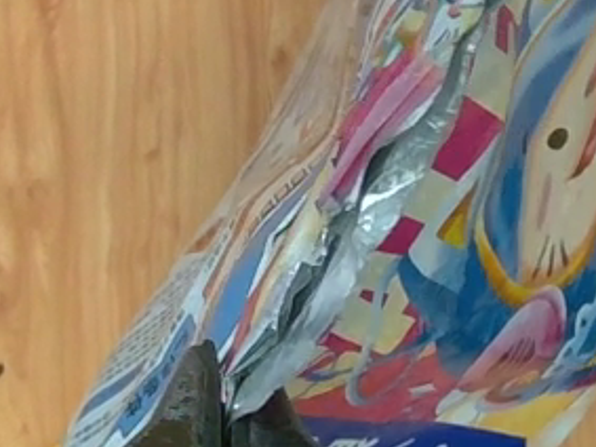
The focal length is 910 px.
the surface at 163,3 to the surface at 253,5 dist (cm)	5
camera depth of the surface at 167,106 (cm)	47
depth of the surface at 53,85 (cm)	50
